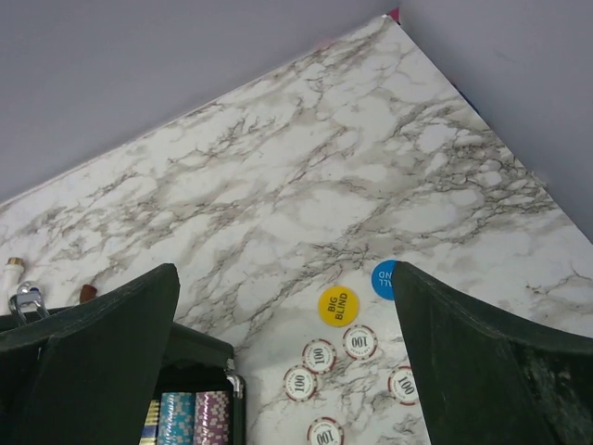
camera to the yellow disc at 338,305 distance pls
45.0 centimeters

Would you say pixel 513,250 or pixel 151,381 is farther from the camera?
pixel 513,250

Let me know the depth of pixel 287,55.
64.8 centimeters

